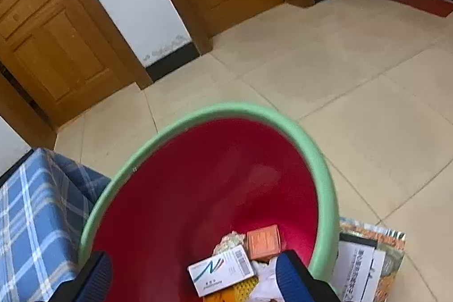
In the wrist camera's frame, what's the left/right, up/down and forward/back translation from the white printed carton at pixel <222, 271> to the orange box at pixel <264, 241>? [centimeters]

right by 6.3 centimeters; up by 4.2 centimeters; forward by 0.6 centimeters

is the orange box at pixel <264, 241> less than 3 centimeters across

no

